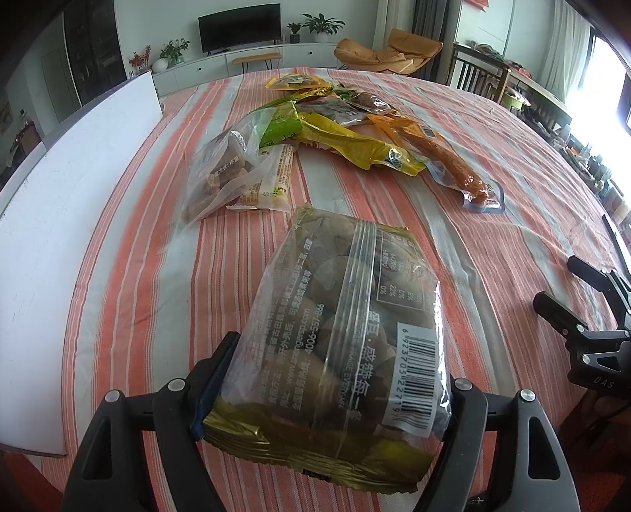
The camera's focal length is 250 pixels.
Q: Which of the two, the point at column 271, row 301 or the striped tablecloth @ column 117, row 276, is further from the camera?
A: The striped tablecloth @ column 117, row 276
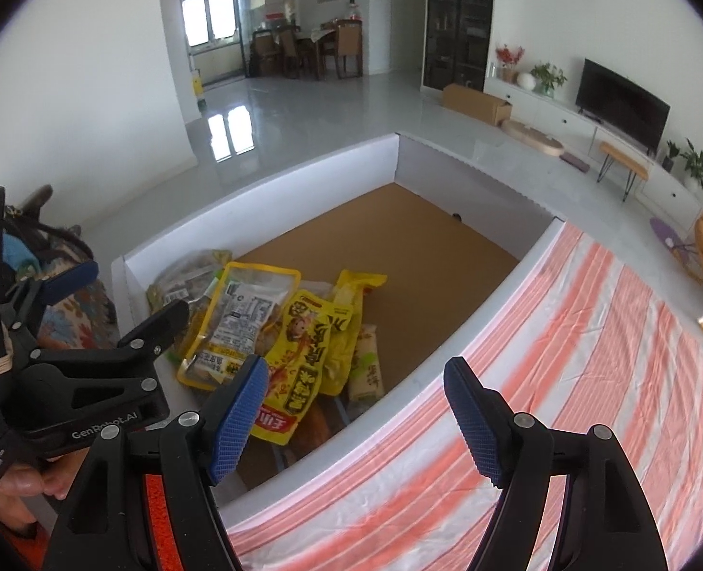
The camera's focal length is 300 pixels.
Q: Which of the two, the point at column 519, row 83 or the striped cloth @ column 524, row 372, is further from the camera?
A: The point at column 519, row 83
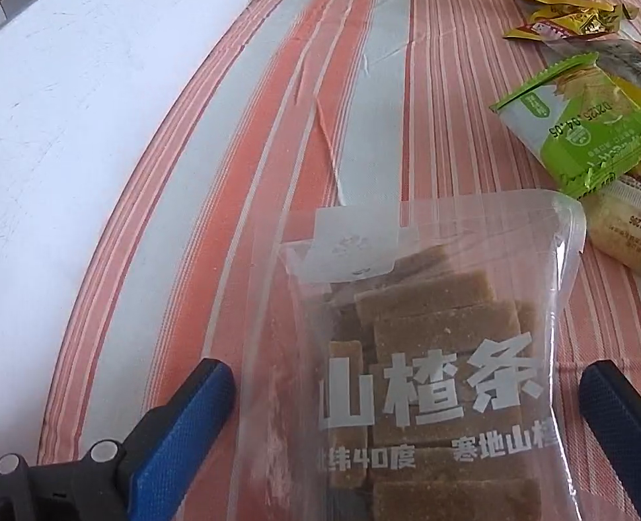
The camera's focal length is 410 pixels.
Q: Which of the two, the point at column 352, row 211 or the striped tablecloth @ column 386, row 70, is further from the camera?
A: The striped tablecloth @ column 386, row 70
